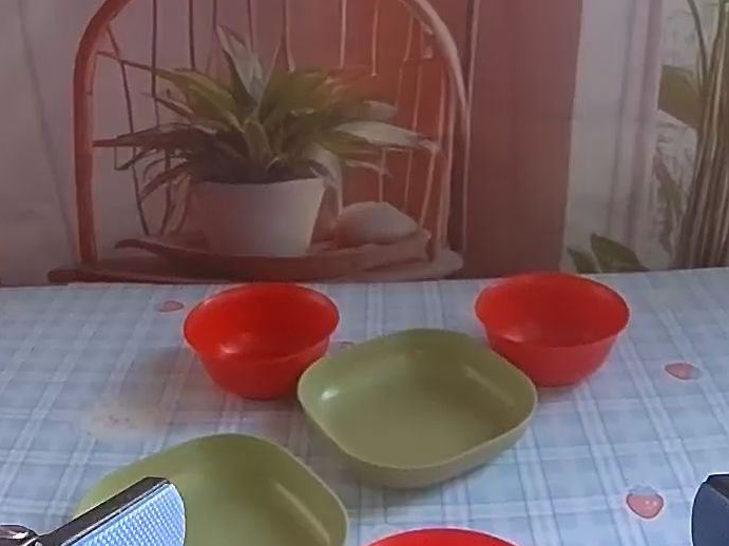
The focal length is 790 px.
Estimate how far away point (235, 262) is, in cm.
85.1
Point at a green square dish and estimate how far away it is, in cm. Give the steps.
Pixel: (418, 409)
Opposite edges: (327, 438), (519, 371)
Span in pixels = sqrt((519 - 327)**2 + (438 - 371)**2) = 203 px
True span ~ 14.3 cm
Depth = focal length * true span / span in pixels = 790 * 14.3 / 203 = 55.7 cm
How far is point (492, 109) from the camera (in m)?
0.80
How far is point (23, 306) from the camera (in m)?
0.70
